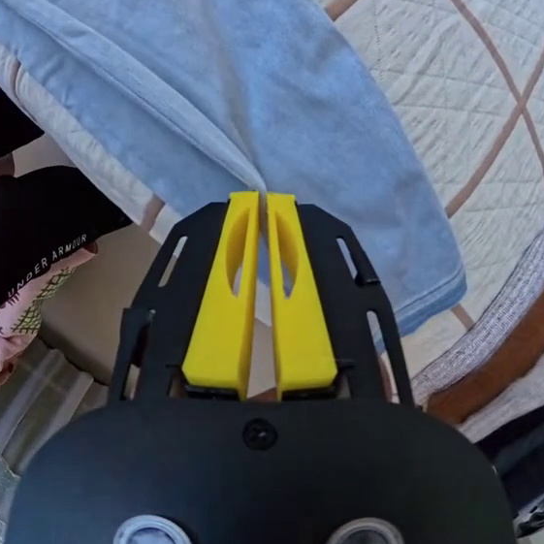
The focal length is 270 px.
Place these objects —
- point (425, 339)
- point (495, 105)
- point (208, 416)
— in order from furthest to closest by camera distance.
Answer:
point (425, 339)
point (495, 105)
point (208, 416)

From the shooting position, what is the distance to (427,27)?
14.1cm

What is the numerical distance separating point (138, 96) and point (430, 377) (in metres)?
0.42

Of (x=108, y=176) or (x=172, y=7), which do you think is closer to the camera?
(x=172, y=7)

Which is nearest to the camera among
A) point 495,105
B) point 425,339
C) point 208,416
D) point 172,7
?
point 208,416

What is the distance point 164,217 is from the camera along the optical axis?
21.9 cm

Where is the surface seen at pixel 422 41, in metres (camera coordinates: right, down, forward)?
(0.125, -0.179, 0.147)

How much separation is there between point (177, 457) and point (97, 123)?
0.736 ft

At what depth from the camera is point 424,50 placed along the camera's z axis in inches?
5.92

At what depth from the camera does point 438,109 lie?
0.17 metres

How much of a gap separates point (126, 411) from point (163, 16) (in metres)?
0.23

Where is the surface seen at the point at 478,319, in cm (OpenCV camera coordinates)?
(26.0, 6.8, 28.8)

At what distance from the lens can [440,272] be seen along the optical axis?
0.770ft

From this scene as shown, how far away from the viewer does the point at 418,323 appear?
10.14 inches

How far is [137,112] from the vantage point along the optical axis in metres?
0.16

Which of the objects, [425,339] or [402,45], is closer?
[402,45]

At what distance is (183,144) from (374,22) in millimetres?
175

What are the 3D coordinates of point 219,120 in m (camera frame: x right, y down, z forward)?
(-0.037, -0.105, 0.169)

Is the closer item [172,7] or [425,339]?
[172,7]

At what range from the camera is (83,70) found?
0.453 feet

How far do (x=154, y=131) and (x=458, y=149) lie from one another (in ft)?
0.83

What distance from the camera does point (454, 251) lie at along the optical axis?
0.23 meters

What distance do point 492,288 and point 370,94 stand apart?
0.27 meters
